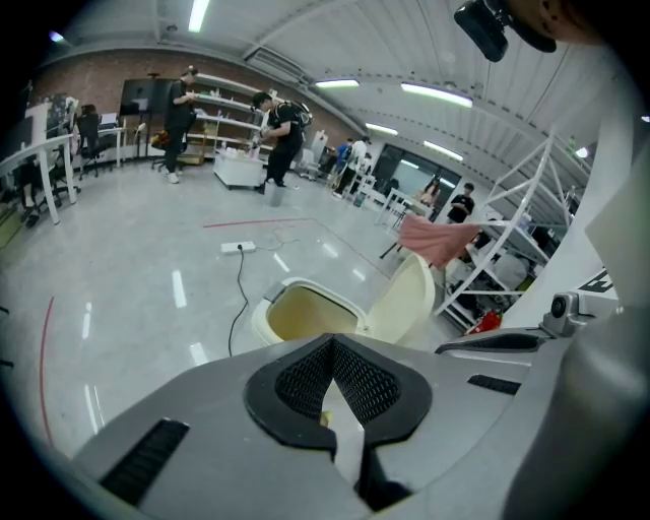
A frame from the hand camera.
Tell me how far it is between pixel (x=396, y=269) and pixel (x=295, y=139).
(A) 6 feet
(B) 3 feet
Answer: A
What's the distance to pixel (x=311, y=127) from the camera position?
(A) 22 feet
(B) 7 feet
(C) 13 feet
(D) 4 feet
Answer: C
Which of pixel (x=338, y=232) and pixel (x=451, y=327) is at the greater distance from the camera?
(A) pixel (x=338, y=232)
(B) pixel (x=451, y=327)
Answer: A
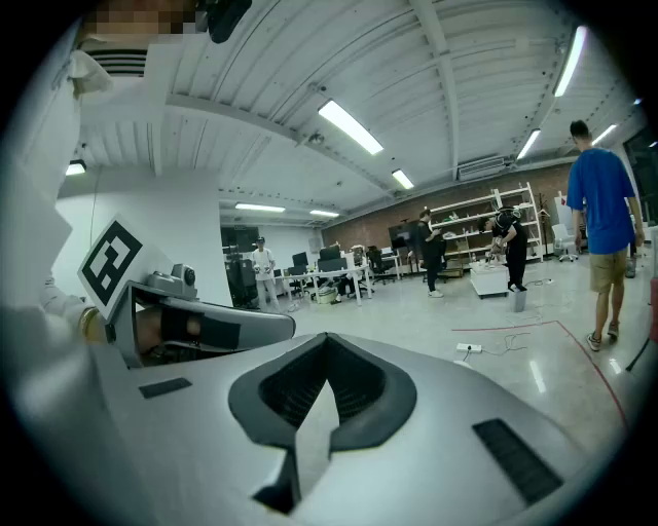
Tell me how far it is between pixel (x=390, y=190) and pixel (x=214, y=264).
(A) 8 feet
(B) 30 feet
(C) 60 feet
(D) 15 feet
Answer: D
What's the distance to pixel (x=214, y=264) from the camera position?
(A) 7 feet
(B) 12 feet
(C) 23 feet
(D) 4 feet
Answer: A
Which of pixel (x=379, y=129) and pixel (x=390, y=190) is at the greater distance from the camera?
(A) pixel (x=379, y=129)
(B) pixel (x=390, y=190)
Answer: B
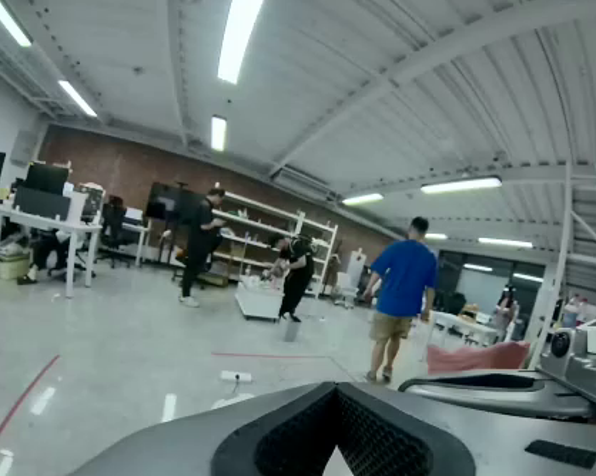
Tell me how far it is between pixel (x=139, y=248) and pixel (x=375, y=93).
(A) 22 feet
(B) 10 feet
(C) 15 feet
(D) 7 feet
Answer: C
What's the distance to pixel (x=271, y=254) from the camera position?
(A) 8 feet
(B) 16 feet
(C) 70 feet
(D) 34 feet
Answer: B
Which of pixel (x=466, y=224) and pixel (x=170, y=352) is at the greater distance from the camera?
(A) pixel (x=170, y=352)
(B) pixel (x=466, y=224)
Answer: B
